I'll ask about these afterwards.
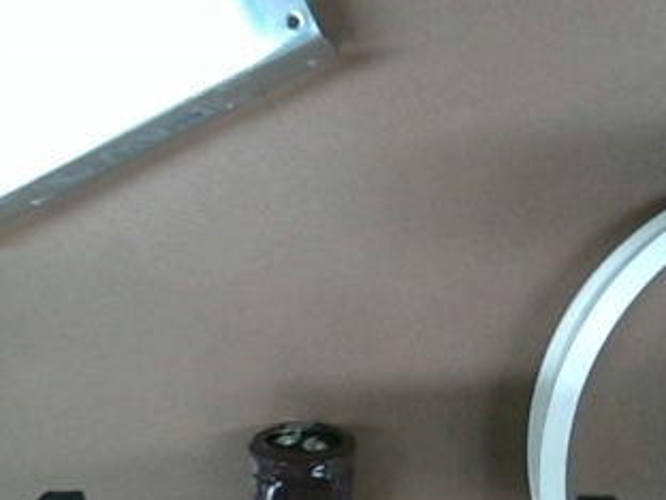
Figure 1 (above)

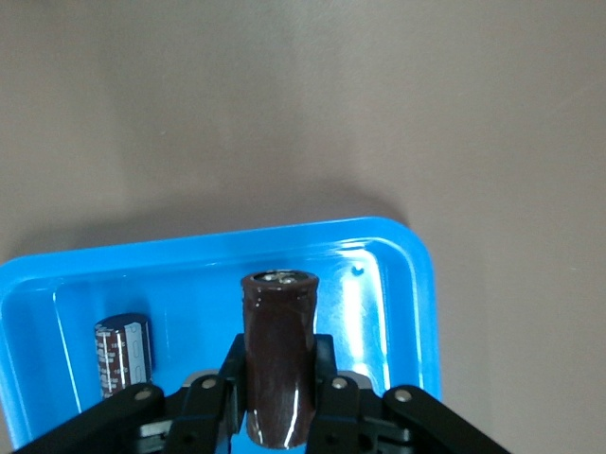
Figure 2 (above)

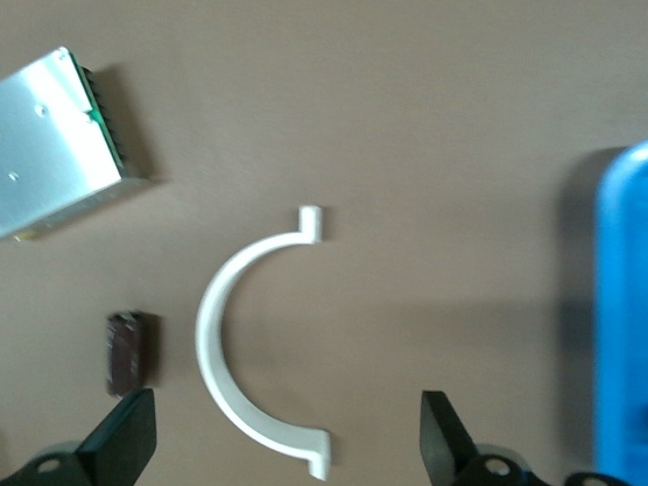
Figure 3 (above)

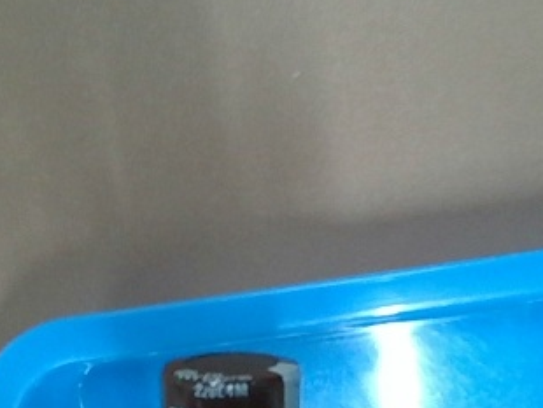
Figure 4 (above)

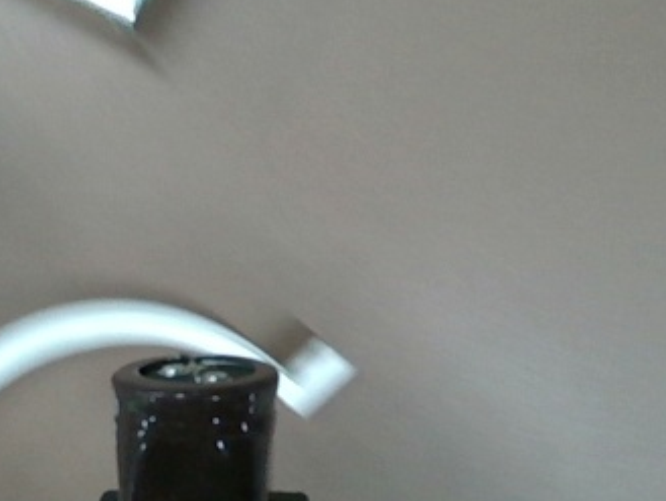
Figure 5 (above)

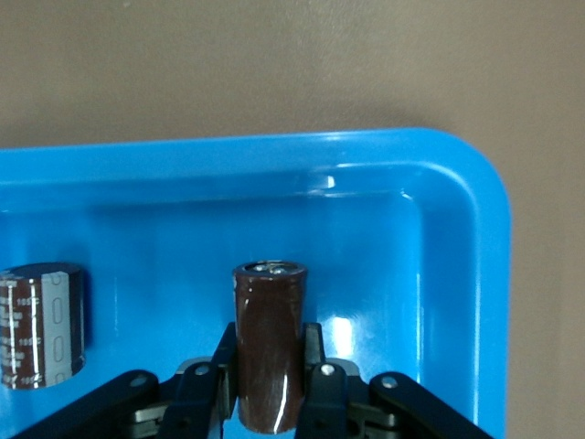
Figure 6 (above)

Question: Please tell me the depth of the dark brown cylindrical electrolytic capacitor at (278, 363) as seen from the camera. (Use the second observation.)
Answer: 5.1 in

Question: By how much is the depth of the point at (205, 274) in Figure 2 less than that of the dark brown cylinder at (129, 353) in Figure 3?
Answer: 4.3 in

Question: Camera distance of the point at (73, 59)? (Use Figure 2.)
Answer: 8.6 in

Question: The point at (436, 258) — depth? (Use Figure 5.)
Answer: 11.9 in

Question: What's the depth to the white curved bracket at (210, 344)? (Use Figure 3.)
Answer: 13.2 in

